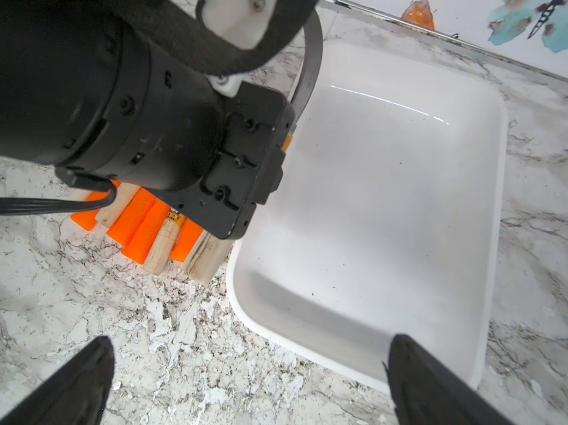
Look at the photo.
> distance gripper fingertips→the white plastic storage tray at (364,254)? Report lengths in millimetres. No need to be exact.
Approximately 299mm.
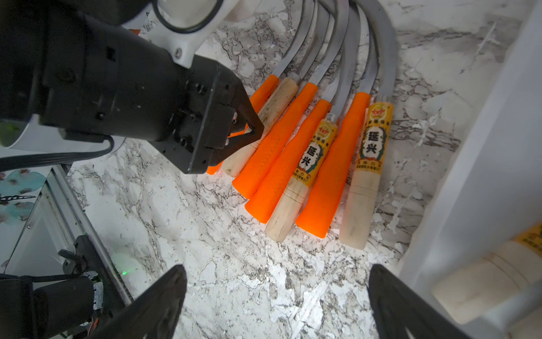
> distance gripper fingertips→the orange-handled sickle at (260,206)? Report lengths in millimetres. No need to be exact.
Approximately 116mm.
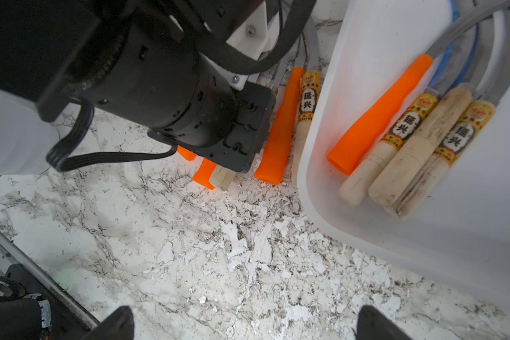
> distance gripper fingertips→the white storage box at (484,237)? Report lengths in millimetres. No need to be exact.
Approximately 256mm.
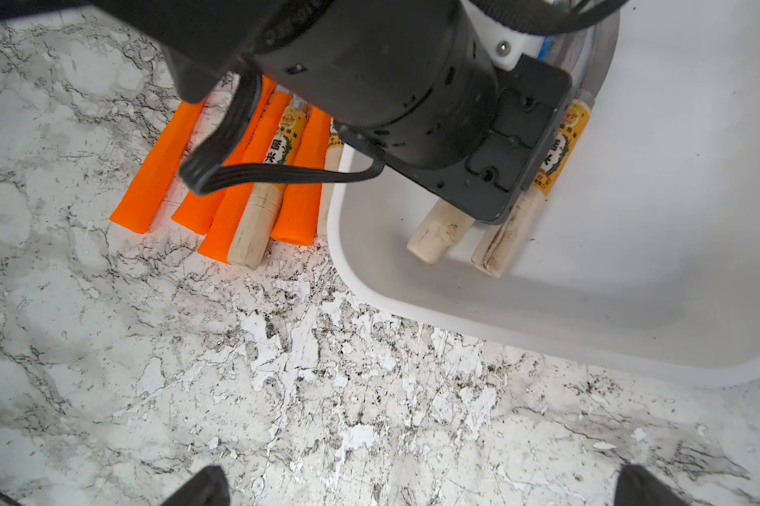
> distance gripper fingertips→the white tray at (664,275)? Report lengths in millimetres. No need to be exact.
Approximately 238mm.
